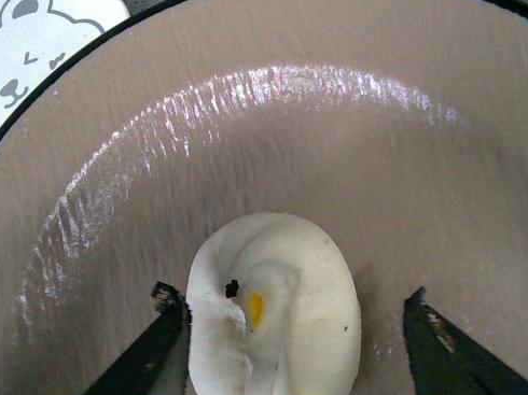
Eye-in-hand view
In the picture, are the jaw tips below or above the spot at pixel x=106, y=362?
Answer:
above
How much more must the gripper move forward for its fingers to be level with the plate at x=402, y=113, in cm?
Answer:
approximately 5.4 centimeters
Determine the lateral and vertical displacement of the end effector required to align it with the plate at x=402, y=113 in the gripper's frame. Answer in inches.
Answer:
1.5 inches to the right, 1.3 inches up
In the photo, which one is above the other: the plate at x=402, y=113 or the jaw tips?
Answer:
the plate at x=402, y=113
